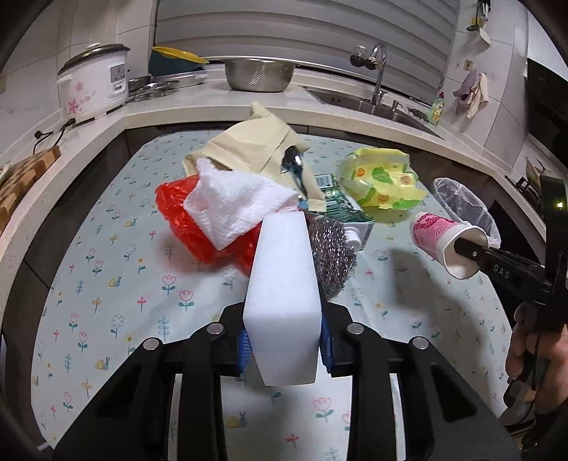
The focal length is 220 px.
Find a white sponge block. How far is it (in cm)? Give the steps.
Position in the image: (284, 283)
Edge pixels: (245, 300), (319, 298)
Size in the image = sqrt((319 - 245)**2 + (300 - 298)**2) = 74 px
Actual size ~ 3.1 cm
Distance from the camera = focal length * actual size / size in the image = 220 * 3.1 / 74 = 9.2 cm
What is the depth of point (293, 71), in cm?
59.8
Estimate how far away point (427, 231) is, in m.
0.192
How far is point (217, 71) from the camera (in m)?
0.782
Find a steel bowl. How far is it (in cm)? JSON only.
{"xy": [258, 74], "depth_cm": 54.2}
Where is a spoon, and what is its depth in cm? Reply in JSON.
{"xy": [292, 159], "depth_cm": 23.8}
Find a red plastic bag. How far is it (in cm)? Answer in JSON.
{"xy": [177, 209], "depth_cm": 17.0}
